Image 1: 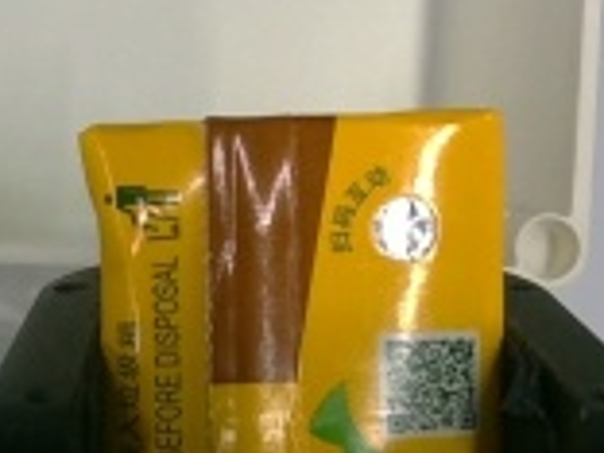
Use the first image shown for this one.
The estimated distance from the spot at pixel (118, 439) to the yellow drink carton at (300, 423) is 1.7 cm.
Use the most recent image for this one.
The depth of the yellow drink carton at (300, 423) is 7.6 cm.
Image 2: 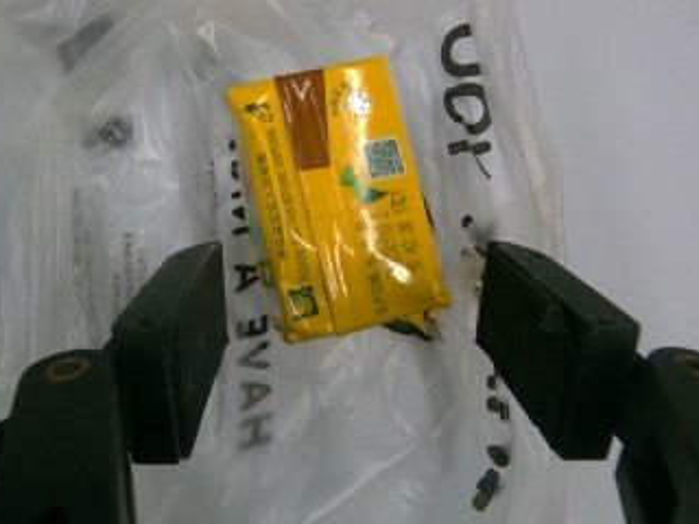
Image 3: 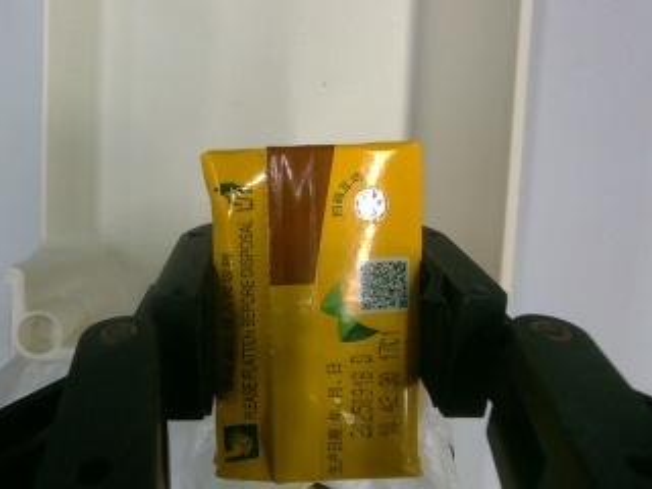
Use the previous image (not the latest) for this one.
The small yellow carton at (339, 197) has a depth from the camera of 10.9 cm.
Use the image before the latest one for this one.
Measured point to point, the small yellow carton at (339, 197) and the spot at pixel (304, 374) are 11.7 cm apart.
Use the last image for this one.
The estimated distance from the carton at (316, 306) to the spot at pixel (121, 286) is 18.7 cm.
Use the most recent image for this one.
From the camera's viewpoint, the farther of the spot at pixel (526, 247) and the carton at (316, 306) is the spot at pixel (526, 247).
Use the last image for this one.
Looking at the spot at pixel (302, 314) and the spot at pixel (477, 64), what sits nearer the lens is the spot at pixel (302, 314).
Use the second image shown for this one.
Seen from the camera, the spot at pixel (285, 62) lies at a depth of 21.1 cm.
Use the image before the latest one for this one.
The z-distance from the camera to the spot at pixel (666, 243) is 24.8 cm.
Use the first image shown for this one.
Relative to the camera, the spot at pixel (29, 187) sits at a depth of 27.1 cm.
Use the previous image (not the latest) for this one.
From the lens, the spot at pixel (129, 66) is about 19.6 cm away.
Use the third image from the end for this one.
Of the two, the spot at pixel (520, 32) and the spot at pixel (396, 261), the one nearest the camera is the spot at pixel (396, 261).
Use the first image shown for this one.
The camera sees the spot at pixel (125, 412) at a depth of 7.8 cm.
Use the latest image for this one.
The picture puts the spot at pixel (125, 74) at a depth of 23.1 cm.
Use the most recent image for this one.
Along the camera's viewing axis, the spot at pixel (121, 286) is 23.2 cm out.
